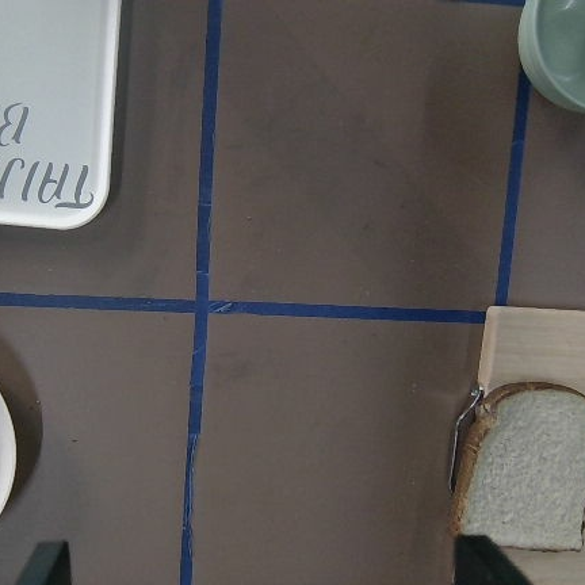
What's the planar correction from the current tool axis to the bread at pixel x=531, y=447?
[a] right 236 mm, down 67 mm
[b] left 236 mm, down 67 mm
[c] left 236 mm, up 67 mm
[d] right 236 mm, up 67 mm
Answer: a
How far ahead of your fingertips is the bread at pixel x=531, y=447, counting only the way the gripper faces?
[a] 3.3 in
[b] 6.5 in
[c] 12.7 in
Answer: c
